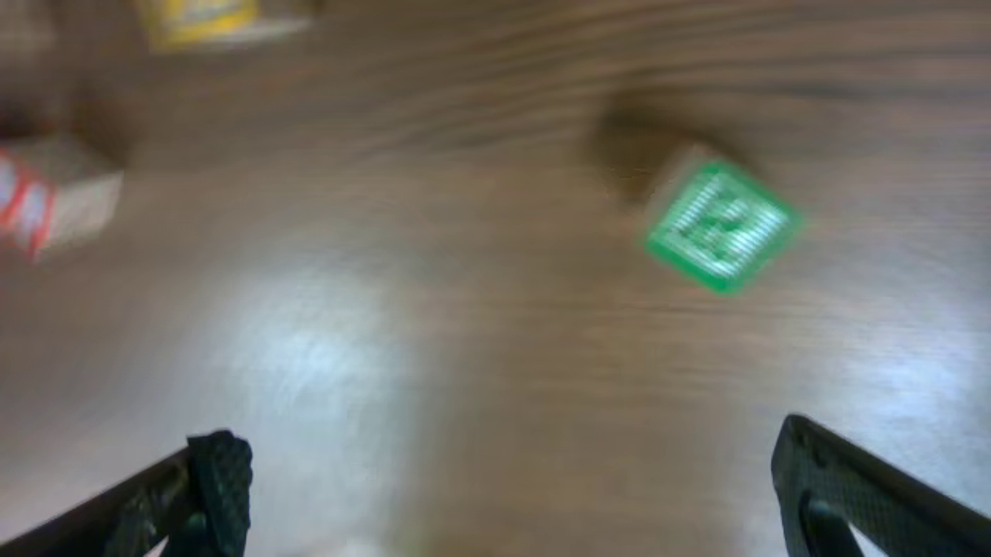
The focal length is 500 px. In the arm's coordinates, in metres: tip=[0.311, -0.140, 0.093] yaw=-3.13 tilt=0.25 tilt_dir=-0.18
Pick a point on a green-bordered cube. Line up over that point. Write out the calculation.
Green-bordered cube: at (723, 226)
Where the gripper would land: (563, 264)
Offset right in the image ≈ 0.047 m
Offset up in the image ≈ 0.028 m
Image right, in the arm's axes = (cos(yaw), sin(yaw)) = (cos(-3.13), sin(-3.13)) = (-1.000, -0.012)
Image up, in the arm's axes = (-sin(yaw), cos(yaw)) = (0.012, -1.000)
Move = offset right × image right + offset up × image up = 0.047 × (-1.000, -0.012) + 0.028 × (0.012, -1.000) = (-0.047, -0.029) m
New position = tip + move = (0.311, -0.140) + (-0.047, -0.029) = (0.264, -0.169) m
Distance to move = √((-0.047)² + (-0.029)²) = 0.055 m
Lined up already (within 0.02 m)? 0.055 ≥ 0.02, so no
